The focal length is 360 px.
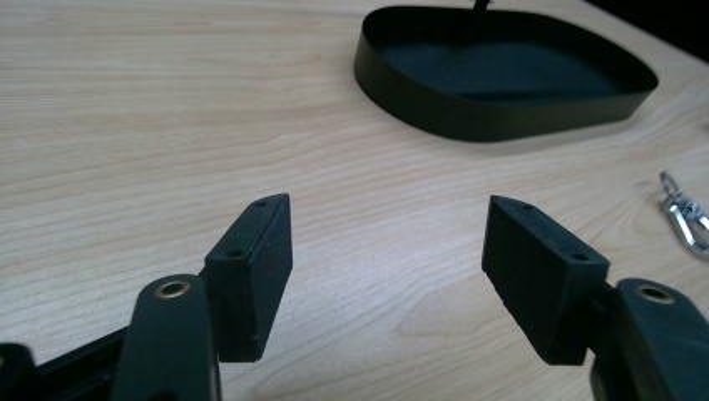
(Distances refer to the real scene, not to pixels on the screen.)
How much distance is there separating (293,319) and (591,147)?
258mm

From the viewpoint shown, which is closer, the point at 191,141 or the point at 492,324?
the point at 492,324

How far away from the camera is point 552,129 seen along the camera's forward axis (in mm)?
274

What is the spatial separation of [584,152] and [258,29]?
27.8cm

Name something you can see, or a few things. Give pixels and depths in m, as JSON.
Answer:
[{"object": "metal clasp", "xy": [683, 219], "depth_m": 0.226}]

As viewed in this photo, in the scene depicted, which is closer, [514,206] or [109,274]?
[514,206]

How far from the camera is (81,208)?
160mm

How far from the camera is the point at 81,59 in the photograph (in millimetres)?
233

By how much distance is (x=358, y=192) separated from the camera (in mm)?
197

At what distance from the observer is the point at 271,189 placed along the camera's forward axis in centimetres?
18.7

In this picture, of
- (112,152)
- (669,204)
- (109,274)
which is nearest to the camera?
(109,274)

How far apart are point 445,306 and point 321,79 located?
187 mm

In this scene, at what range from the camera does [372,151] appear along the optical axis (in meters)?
0.223

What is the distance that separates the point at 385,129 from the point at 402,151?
2.2 centimetres

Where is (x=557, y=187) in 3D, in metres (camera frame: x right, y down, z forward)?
(0.132, -0.008, 0.232)

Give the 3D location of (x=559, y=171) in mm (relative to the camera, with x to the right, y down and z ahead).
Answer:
(140, -19, 245)

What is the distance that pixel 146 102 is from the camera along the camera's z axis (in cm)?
21.5

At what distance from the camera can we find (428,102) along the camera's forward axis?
0.765 ft
